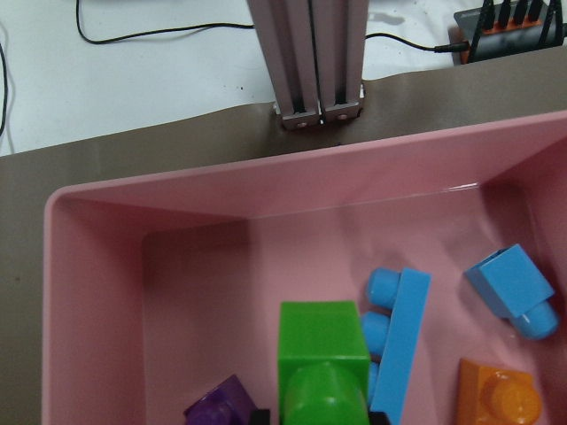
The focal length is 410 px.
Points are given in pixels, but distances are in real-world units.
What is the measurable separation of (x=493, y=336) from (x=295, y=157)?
0.194 metres

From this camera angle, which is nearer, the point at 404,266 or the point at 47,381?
the point at 47,381

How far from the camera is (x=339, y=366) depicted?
13.0cm

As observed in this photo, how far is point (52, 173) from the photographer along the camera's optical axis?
0.369 meters

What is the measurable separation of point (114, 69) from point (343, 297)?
41.1 cm

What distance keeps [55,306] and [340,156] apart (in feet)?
0.609

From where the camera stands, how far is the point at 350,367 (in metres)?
0.130

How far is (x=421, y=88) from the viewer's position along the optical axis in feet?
1.110

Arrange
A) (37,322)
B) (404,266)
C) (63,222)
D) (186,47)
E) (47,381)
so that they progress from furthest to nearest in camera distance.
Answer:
(186,47) → (37,322) → (404,266) → (63,222) → (47,381)

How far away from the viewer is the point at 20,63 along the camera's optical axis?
1.765ft

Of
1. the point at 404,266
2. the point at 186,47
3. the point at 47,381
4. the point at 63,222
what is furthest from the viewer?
the point at 186,47

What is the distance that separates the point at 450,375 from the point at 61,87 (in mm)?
537

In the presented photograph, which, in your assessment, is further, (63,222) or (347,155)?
(63,222)

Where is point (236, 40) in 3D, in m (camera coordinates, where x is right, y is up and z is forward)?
(-0.059, 0.209, 0.500)

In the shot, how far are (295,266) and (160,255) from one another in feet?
0.364

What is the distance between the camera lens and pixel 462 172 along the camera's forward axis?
0.281 meters

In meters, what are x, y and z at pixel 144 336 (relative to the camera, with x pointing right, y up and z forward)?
(-0.110, -0.099, 0.321)

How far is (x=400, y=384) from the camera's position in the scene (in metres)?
0.260

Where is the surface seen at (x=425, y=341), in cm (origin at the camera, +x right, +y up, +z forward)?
(10.1, -9.4, 29.5)

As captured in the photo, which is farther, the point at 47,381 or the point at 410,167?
the point at 410,167

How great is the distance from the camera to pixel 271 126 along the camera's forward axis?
13.68 inches

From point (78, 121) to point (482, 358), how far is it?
495 mm

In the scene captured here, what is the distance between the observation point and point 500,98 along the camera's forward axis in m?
0.328
